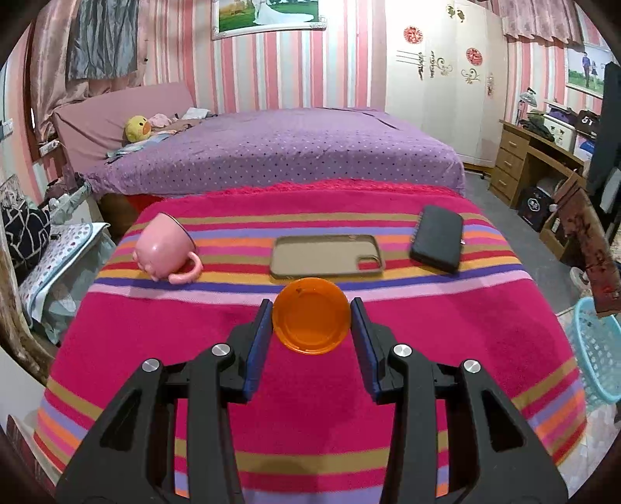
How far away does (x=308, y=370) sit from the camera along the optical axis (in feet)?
0.65

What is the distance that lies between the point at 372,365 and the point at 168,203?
1.592 ft

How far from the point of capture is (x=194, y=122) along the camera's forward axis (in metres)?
1.87

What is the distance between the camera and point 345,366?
0.20 metres

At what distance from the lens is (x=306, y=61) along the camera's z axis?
2122 millimetres

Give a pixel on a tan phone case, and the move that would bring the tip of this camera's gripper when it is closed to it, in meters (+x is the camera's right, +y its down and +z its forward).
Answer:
[328, 256], offset (0.024, -0.022, 0.192)

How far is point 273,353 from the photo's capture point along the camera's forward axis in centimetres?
21.3

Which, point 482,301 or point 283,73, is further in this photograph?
point 283,73

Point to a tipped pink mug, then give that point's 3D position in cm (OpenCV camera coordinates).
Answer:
[167,248], at (-18.0, 0.3, 26.4)

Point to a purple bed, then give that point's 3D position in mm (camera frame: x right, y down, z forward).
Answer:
[280,147], at (-128, -413, 940)

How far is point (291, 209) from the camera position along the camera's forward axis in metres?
0.40

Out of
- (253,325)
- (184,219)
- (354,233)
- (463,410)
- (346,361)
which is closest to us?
(463,410)

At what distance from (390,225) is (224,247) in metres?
0.26

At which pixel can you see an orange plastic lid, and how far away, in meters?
[311, 315], 0.120 meters

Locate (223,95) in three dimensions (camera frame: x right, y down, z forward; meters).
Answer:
(-1.046, -1.818, 2.325)

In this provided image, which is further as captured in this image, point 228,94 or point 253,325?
point 228,94

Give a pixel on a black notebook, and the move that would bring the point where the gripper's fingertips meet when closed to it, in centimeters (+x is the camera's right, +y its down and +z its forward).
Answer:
(437, 243), offset (18.8, -3.9, 18.8)

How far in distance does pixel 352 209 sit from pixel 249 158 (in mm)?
693

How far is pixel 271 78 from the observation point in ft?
7.37

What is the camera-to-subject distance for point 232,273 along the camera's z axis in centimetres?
30.0

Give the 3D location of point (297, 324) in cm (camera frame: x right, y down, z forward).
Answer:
(-0.7, 4.0, 11.9)

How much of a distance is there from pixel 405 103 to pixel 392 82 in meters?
0.25

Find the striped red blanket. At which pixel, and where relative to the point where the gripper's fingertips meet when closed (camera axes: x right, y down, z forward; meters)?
(194, 341), offset (-0.121, 0.065, 0.086)
